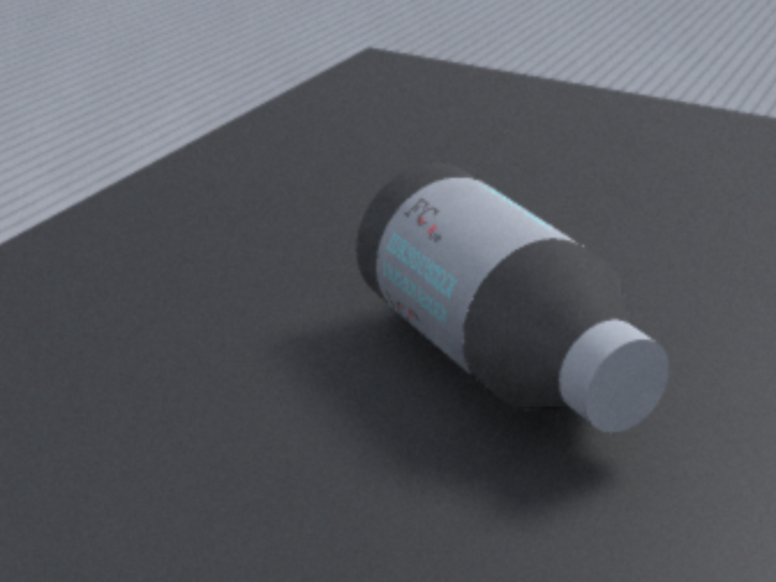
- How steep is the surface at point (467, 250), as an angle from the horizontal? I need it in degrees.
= 40
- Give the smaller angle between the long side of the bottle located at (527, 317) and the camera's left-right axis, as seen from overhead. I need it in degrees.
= 62
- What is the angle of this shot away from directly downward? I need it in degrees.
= 64
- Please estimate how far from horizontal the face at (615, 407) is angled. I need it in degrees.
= 90
